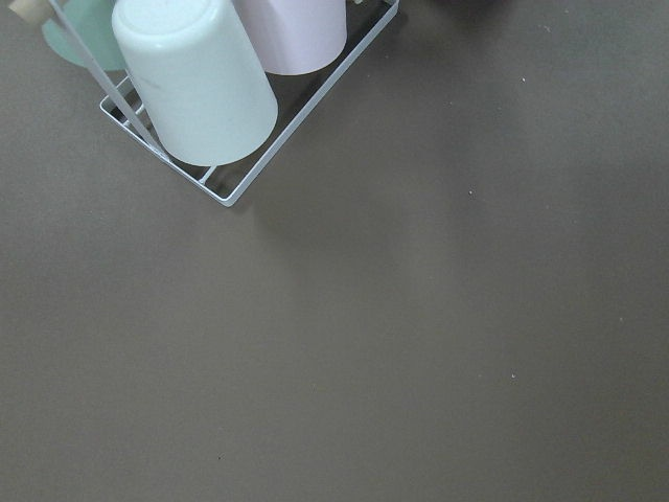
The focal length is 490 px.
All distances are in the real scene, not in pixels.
### Can you estimate how far the point at (50, 110) is from the point at (84, 365)? Reply in plain English.
Best guess: 21.3 cm.

### The point at (189, 64) and the point at (50, 110): which of them is farther from the lens? Reply in plain English.
The more distant is the point at (50, 110).

### I'd like the distance from the camera to the point at (84, 365). Reply in plain English.
It's 35.4 cm away.

### How far from the camera would you say the point at (438, 58) is? Reply in plain English.
Around 41.3 cm.

### Between the point at (184, 442) and the point at (438, 58), what's the distance? Reply in plain English.
Looks like 36.3 cm.

### Report the depth value at the point at (91, 407). Reply in plain English.
I'd estimate 34.7 cm.

